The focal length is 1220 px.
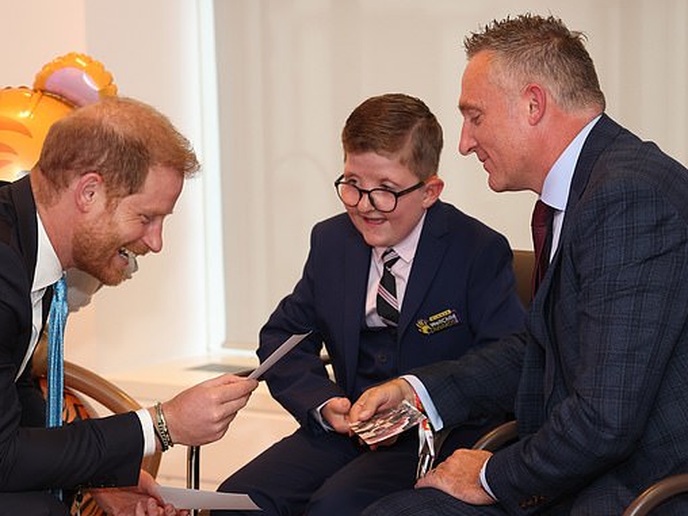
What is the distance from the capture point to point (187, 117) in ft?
17.4

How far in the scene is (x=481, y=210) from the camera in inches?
190

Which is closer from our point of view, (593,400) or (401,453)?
(593,400)

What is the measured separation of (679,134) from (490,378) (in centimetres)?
182

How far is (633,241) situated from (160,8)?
11.1 feet

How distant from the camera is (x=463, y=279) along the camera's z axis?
3163mm

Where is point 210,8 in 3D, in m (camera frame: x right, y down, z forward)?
(-0.59, -1.10, 5.36)

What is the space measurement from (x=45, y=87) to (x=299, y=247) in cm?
171

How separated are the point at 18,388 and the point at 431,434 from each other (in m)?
1.02

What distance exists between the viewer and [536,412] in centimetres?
262

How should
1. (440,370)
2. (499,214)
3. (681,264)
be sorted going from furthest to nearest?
(499,214) → (440,370) → (681,264)

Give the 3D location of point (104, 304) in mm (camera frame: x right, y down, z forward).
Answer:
(-992, 191, 5039)

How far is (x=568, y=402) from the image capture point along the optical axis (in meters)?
2.32

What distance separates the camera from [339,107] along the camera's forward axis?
16.7 ft

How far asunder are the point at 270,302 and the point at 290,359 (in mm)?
2153

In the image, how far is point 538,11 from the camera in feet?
15.1

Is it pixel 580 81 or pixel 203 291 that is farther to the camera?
pixel 203 291

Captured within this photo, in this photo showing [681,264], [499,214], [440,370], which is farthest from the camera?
[499,214]

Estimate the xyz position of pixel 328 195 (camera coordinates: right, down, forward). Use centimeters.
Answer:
(-7, -27, 519)

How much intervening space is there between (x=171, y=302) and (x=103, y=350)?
419 millimetres

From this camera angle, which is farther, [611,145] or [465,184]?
[465,184]

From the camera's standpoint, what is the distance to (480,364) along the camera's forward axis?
9.88 feet

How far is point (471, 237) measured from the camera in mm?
3213
